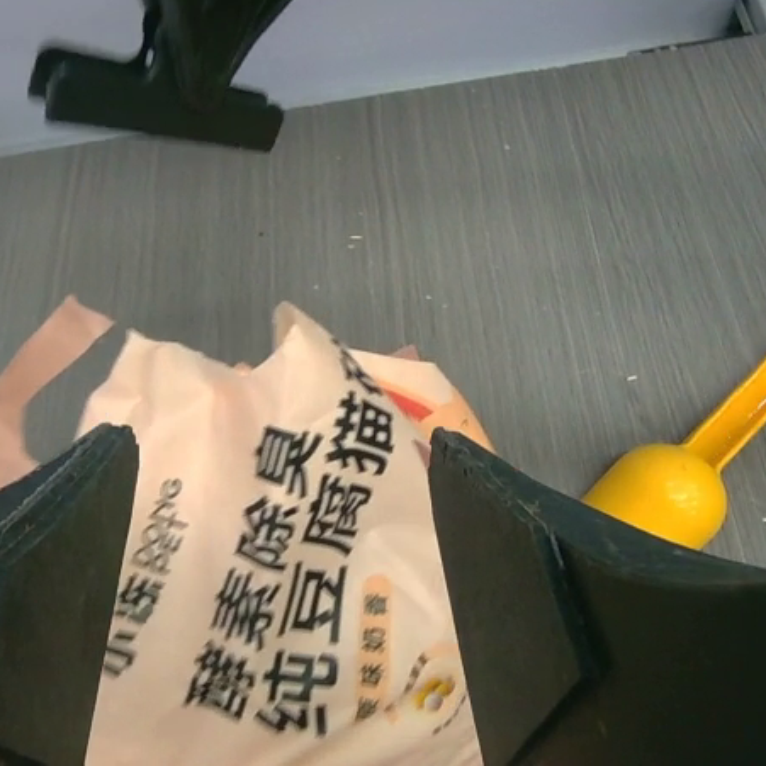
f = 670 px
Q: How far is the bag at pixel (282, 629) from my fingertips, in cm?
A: Something like 11.1cm.
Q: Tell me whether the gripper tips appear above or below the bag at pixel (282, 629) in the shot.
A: The gripper tips appear above the bag at pixel (282, 629) in the shot.
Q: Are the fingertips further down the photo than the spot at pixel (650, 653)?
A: No.
